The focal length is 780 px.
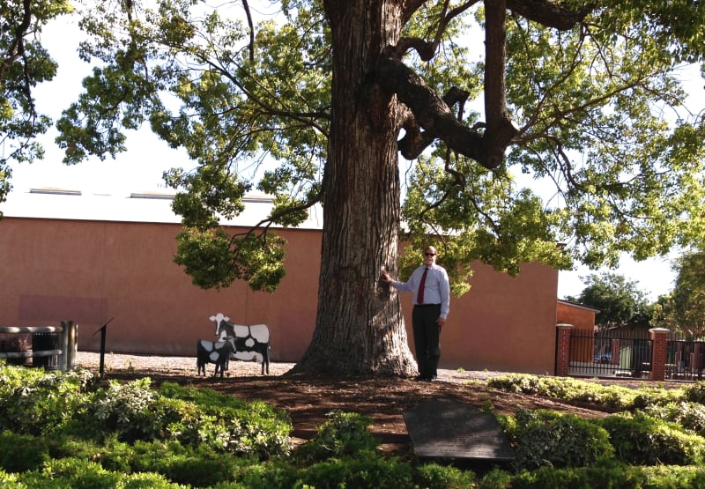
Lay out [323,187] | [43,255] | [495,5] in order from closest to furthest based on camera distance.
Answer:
[495,5], [323,187], [43,255]

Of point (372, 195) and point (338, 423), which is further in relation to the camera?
point (372, 195)

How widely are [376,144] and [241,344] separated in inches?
145

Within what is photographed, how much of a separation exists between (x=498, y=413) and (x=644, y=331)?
35324 millimetres

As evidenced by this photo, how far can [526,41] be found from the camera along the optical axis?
14.8 meters

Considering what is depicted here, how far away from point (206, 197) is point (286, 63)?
3190 millimetres

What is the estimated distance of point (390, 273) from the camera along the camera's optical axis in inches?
397

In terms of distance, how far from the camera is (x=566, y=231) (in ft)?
48.8

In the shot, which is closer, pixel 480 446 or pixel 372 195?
pixel 480 446

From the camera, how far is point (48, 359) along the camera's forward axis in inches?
453

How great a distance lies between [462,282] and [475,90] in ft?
13.7

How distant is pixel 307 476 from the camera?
526cm

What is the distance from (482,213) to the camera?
50.4 ft

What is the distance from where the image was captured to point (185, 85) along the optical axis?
15141 millimetres

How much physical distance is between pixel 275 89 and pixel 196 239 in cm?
345

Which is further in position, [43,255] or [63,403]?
[43,255]

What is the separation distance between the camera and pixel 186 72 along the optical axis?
49.5 ft

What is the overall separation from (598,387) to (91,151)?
9985 mm

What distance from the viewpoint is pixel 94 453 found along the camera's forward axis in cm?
548

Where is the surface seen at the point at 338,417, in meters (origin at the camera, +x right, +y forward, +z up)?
(-0.11, 6.39, -1.41)

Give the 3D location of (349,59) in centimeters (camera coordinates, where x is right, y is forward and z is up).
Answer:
(-4, 1050, 248)

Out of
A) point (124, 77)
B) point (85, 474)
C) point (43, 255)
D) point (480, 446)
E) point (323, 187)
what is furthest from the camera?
point (43, 255)

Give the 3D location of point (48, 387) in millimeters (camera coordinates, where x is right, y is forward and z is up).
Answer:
(-2534, 6523, -1188)
